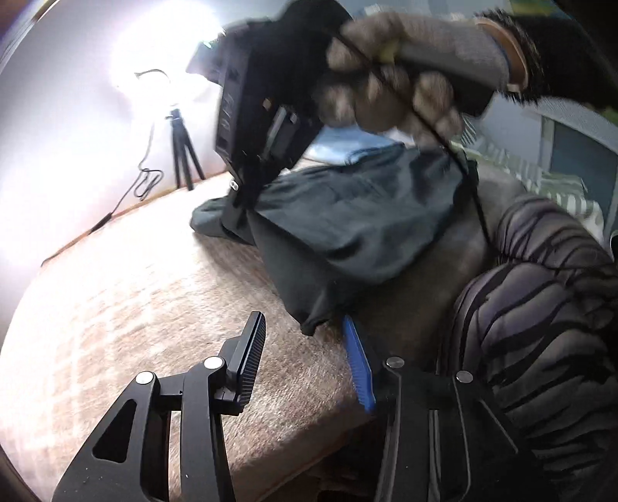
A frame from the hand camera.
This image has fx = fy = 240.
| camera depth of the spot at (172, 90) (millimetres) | 402 |
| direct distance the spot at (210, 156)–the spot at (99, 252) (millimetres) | 376 |
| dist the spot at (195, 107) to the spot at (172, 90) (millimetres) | 80 |
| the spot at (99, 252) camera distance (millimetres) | 301 |
